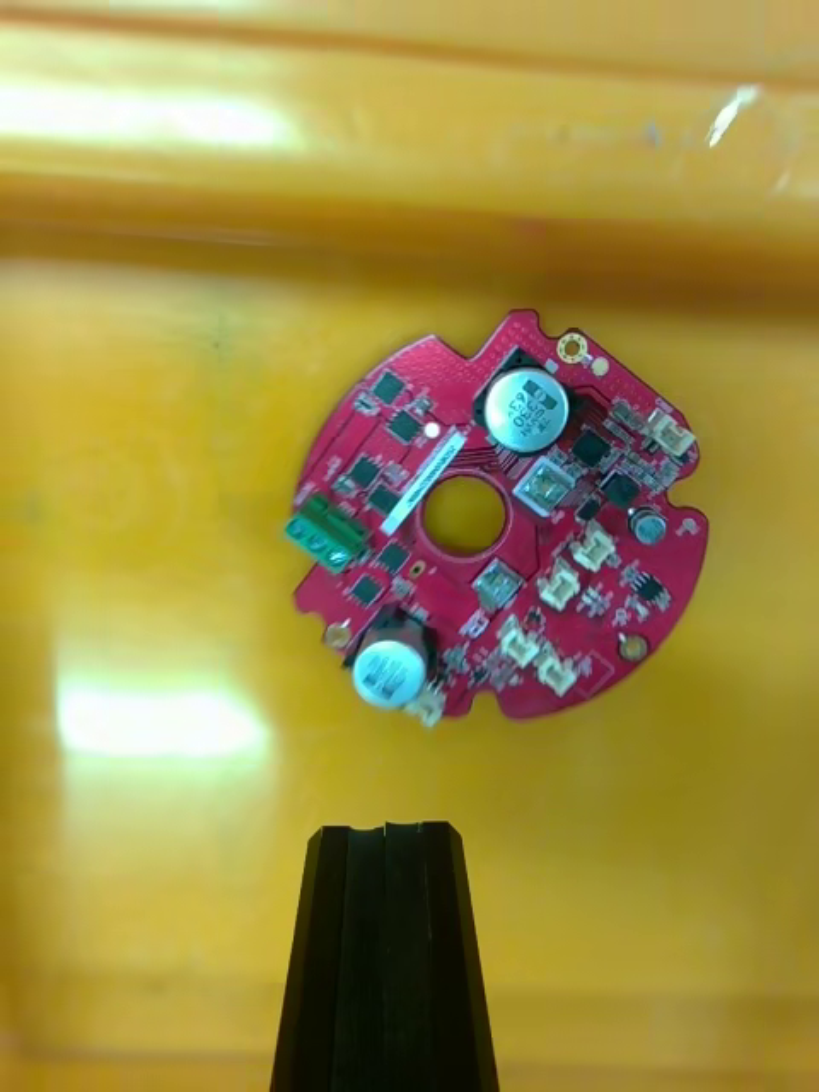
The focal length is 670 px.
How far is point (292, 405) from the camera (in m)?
0.148
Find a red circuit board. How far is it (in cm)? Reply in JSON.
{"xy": [442, 393], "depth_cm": 14.5}
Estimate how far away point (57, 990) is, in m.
0.220
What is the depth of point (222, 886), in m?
0.203
